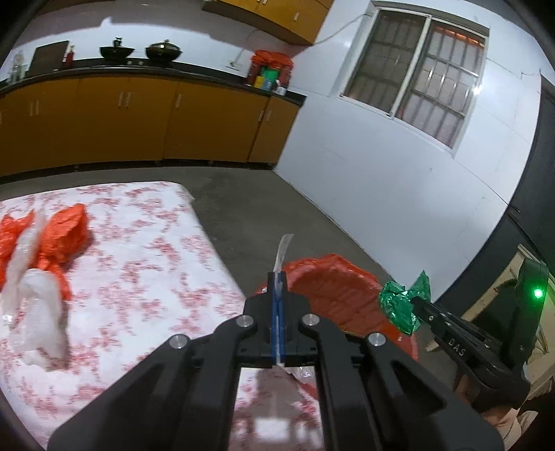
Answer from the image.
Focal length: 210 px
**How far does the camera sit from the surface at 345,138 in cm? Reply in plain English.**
Maybe 153.6 cm.

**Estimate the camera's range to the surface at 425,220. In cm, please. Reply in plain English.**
Somewhere near 114.3 cm.

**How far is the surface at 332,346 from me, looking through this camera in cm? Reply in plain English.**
Its depth is about 6.3 cm.

